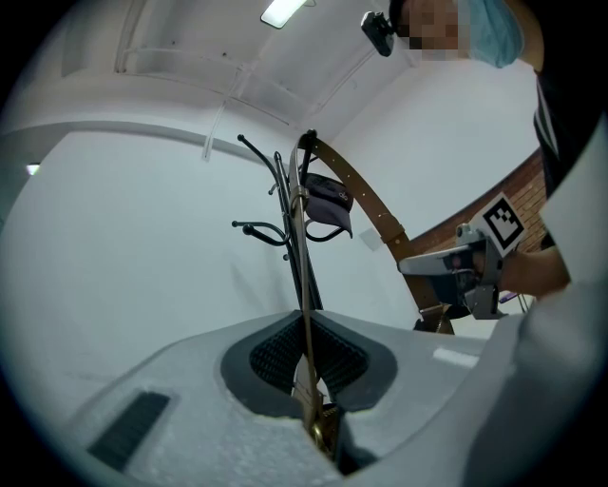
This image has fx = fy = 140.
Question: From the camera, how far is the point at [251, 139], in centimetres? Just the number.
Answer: 90.4

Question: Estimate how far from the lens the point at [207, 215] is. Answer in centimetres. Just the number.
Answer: 52.7

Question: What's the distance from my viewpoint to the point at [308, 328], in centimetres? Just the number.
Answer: 9.5

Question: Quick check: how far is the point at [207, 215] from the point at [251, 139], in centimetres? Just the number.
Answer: 75.9

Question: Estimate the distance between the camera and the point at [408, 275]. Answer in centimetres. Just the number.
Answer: 18.5

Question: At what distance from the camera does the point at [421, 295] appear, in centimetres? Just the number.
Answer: 18.0

